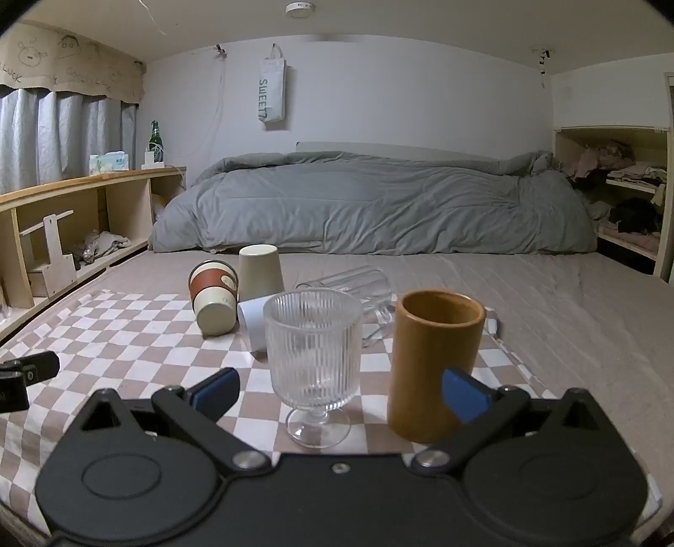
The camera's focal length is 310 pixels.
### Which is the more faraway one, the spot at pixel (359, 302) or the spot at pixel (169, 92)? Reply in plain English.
In terms of distance to the camera, between the spot at pixel (359, 302) and the spot at pixel (169, 92) the larger belongs to the spot at pixel (169, 92).

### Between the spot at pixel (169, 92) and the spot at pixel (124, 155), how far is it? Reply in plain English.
The actual distance between the spot at pixel (124, 155) and the spot at pixel (169, 92) is close to 53.1 cm.

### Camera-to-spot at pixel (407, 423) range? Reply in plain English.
Relative to the camera, the spot at pixel (407, 423) sits at a depth of 24.3 cm.

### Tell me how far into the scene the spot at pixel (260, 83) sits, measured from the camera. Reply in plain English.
The distance between the camera and the spot at pixel (260, 83) comes out to 110.8 cm.

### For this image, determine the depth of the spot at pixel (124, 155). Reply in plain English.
The depth of the spot at pixel (124, 155) is 91.7 cm.

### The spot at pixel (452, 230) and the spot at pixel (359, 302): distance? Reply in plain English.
The Euclidean distance from the spot at pixel (452, 230) to the spot at pixel (359, 302) measures 95.6 cm.

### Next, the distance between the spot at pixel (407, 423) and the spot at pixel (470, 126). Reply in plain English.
As the crow flies, the spot at pixel (407, 423) to the spot at pixel (470, 126) is 148.4 cm.

